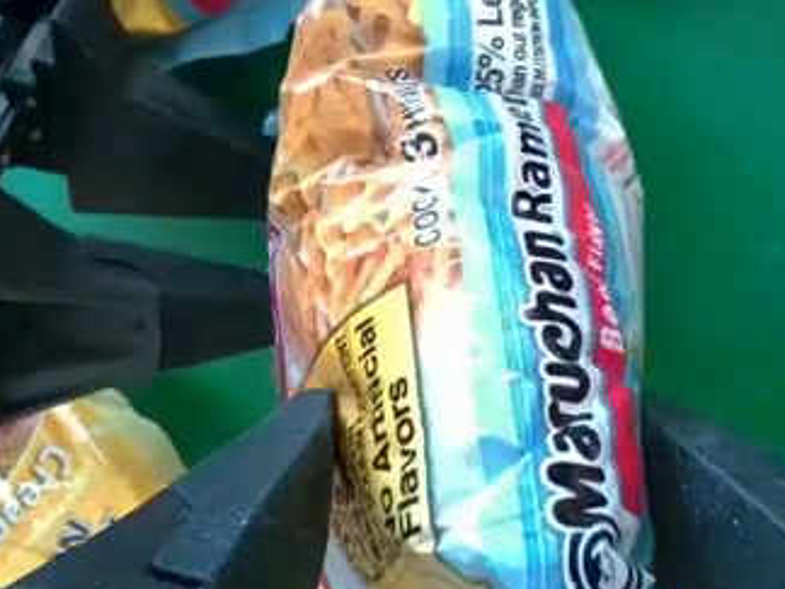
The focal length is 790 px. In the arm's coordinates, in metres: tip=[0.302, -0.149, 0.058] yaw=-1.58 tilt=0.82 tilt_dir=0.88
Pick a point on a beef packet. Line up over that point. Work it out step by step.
Beef packet: at (454, 192)
Spot straight below the gripper: (495, 430)
Offset right in the image ≈ 0.007 m, ignoring height (the point only appears left of the landing spot because of the viewpoint)
Offset up in the image ≈ 0.029 m
Image right, in the arm's axes = (cos(yaw), sin(yaw)) = (cos(-1.58), sin(-1.58)) = (-0.009, -1.000)
Image up, in the arm's axes = (-sin(yaw), cos(yaw)) = (1.000, -0.009)
Move = offset right × image right + offset up × image up = 0.007 × (-0.009, -1.000) + 0.029 × (1.000, -0.009) = (0.029, -0.007) m
New position = tip + move = (0.302, -0.149) + (0.029, -0.007) = (0.331, -0.156) m
Length of the move = √(0.029² + (-0.007)²) = 0.030 m
Lined up before moving (within 0.02 m)? 0.030 ≥ 0.02, so no
